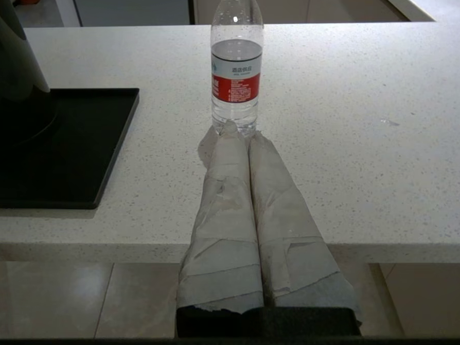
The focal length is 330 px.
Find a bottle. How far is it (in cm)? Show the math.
Pixel: (235, 37)
Edge pixels: (211, 58), (261, 58)
Size in the image = 261 - 211 = 50 px
Actual size ≈ 6.0 cm
Distance from the camera = focal length · actual size / size in the image = 330 · 6.0 / 50 = 39.6 cm
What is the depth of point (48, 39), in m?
0.73
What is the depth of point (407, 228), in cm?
36.1
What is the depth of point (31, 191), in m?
0.40
